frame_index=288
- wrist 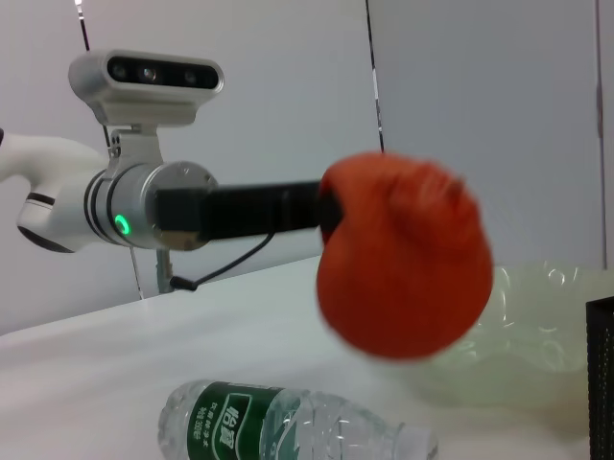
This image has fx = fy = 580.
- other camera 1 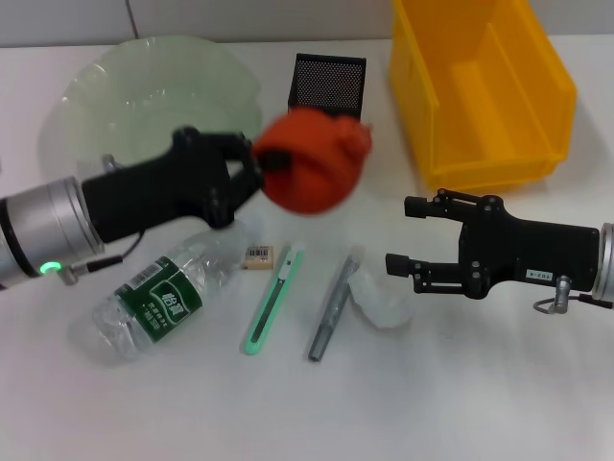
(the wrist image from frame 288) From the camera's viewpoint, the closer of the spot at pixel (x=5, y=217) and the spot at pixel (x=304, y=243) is the spot at pixel (x=5, y=217).
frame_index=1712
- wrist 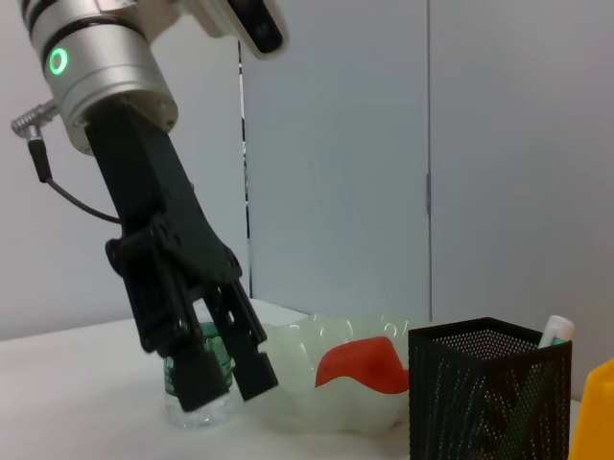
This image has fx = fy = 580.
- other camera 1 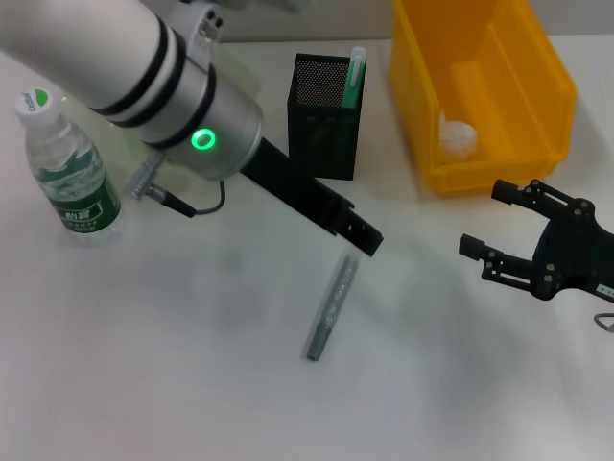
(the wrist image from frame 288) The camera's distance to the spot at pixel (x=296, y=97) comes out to 86.8 centimetres.
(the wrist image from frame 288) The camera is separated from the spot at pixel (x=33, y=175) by 46.0 centimetres.
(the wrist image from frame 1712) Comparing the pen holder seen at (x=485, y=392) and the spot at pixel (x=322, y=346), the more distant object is the spot at pixel (x=322, y=346).
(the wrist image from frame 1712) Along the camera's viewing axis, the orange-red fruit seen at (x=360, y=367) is 49.2 centimetres out.
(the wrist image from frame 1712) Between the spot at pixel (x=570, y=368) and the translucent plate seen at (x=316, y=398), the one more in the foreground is the spot at pixel (x=570, y=368).
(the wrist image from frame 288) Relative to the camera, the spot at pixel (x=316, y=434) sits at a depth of 34.4 centimetres.
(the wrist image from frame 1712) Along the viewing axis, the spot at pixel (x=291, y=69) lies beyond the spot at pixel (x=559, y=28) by 32.8 centimetres.
